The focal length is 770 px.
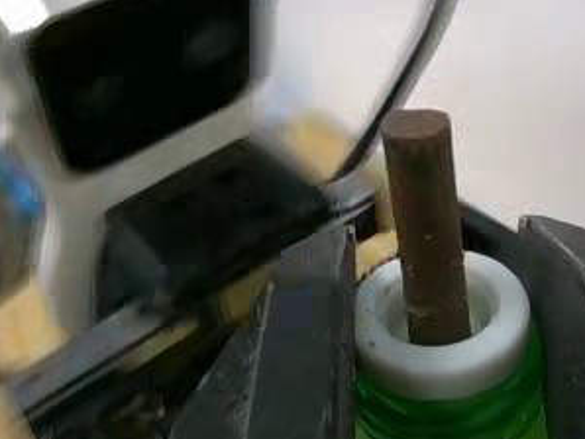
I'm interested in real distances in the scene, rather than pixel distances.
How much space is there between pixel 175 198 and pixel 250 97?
25mm

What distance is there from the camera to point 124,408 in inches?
5.60

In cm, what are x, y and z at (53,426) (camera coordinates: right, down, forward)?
(-4.1, 3.6, 14.0)

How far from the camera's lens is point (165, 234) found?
5.82 inches

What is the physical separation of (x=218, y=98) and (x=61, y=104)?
3.1 centimetres

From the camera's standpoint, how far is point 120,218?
0.507ft

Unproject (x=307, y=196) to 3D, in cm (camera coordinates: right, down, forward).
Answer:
(0.3, -0.4, 15.1)

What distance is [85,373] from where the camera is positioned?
14.0 centimetres

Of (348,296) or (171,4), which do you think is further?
(171,4)

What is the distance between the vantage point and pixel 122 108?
0.430 feet

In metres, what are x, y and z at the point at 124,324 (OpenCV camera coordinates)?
(-0.030, 0.019, 0.145)

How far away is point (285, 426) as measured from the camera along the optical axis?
0.214ft

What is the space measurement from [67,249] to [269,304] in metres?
0.091

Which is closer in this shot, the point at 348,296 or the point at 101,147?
the point at 348,296

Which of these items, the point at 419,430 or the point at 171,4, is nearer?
the point at 419,430

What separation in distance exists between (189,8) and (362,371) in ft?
0.210

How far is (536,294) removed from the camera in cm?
9.1

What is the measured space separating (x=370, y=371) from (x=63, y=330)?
104 millimetres

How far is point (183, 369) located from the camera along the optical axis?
0.144 meters

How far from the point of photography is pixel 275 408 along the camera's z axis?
6.7 centimetres
